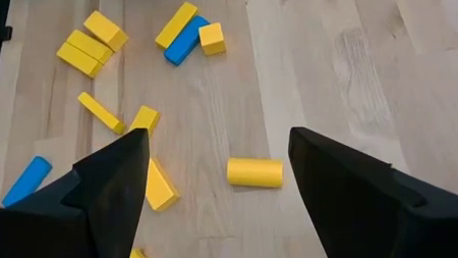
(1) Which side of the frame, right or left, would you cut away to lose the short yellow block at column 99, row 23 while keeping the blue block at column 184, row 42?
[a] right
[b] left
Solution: b
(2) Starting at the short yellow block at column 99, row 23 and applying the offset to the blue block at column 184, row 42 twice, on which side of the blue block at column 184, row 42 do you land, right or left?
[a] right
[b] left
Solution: a
